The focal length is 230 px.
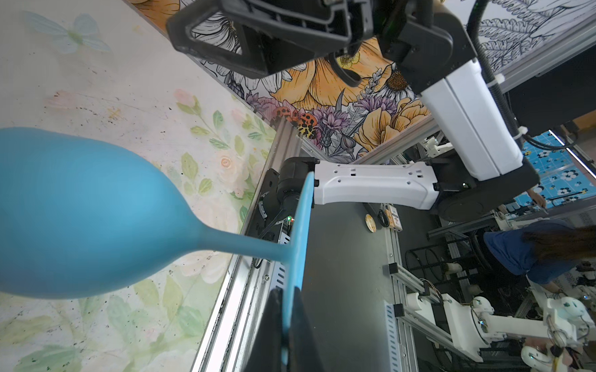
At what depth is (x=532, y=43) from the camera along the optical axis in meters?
0.493

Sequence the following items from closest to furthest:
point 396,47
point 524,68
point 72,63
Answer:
point 396,47 → point 72,63 → point 524,68

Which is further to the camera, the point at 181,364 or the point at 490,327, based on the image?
the point at 490,327

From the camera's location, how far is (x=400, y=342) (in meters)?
0.630

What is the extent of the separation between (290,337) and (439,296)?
95.7cm

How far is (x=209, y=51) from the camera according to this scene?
5.81 inches

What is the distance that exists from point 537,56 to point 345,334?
0.683 meters

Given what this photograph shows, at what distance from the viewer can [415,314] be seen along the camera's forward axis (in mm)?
688

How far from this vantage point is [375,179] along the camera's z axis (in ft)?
1.256

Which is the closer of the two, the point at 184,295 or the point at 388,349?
the point at 184,295

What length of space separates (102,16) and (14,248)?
0.556 metres

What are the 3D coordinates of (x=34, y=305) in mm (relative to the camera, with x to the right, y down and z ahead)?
(-280, 119, 232)

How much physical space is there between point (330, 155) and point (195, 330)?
0.597 m

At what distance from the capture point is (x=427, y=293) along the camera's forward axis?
0.794 meters

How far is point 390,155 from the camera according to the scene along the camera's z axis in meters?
0.708

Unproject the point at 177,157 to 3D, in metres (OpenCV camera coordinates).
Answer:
(-0.225, -0.051, 0.409)

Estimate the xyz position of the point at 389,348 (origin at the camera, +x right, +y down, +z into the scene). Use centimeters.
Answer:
(22.2, 37.1, 59.1)

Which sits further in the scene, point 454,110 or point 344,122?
point 344,122

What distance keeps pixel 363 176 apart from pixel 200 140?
328 mm

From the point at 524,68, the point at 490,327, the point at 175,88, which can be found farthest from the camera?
the point at 490,327

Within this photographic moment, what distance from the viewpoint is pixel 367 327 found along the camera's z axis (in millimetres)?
570

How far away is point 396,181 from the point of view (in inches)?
14.86

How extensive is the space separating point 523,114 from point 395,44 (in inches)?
26.03
